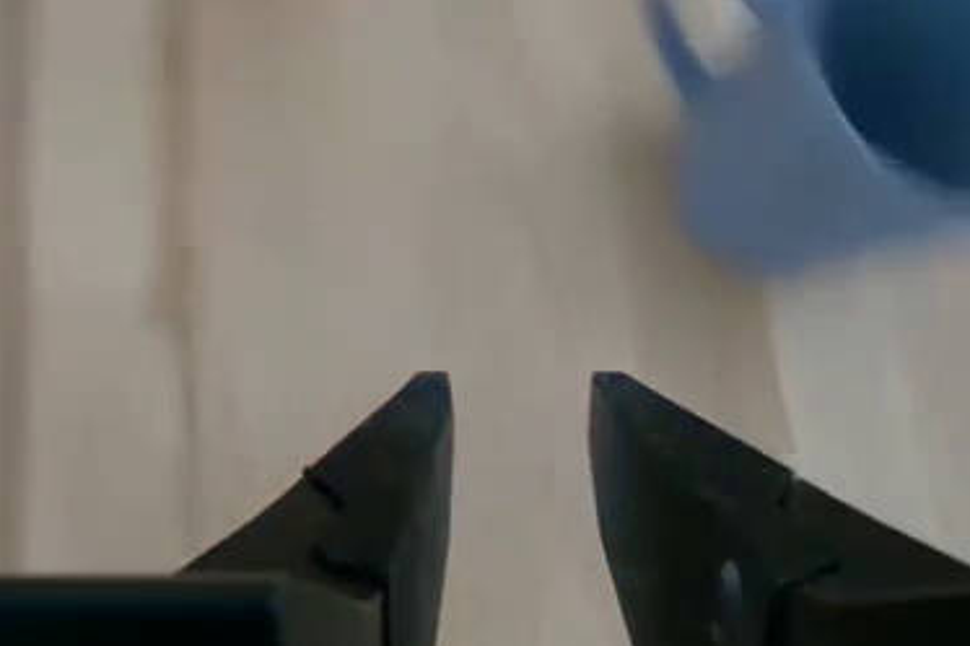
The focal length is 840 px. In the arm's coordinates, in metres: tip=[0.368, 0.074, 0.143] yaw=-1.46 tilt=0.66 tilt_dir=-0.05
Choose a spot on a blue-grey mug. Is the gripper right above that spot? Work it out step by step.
Blue-grey mug: at (911, 115)
Where the gripper would land: (410, 467)
Error right in the image ≈ 0.143 m
Error up in the image ≈ 0.099 m
Image right, in the arm's axes = (cos(yaw), sin(yaw)) = (cos(-1.46), sin(-1.46)) = (0.111, -0.994)
Image up, in the arm's axes = (-sin(yaw), cos(yaw)) = (0.994, 0.111)
Move = error right × image right + error up × image up = 0.143 × (0.111, -0.994) + 0.099 × (0.994, 0.111) = (0.114, -0.131) m
Goal = tip + move = (0.368, 0.074) + (0.114, -0.131) = (0.482, -0.057) m
Distance to move = √(0.114² + (-0.131)²) = 0.174 m
Lined up (within 0.02 m)? 0.174 ≥ 0.02, so no
